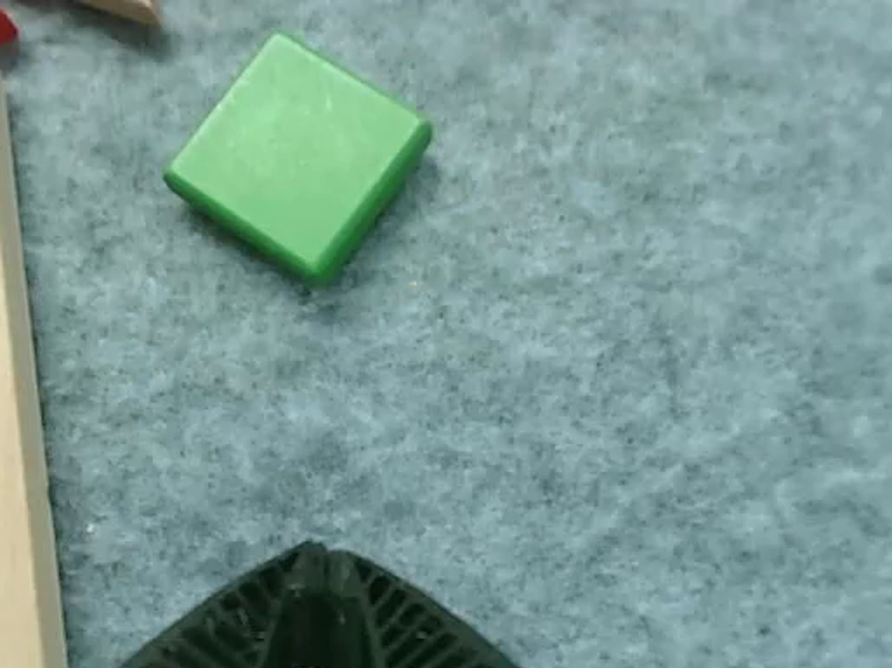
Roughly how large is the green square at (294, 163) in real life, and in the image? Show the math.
Actual size ≈ 3.6 cm
Edges: (240, 238), (357, 76)
Apparent size = √((357 − 240)² + (238 − 76)²) = 200 px
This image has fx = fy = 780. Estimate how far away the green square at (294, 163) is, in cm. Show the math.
Distance from the camera = focal length × actual size ÷ apparent size = 780 × 3.6 ÷ 200 = 14.0 cm
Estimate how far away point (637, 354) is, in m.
0.140
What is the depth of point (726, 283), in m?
0.141
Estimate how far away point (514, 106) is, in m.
0.149
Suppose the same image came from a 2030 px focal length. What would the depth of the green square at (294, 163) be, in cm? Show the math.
Distance from the camera = focal length × actual size ÷ apparent size = 2030 × 3.6 ÷ 200 = 36.5 cm
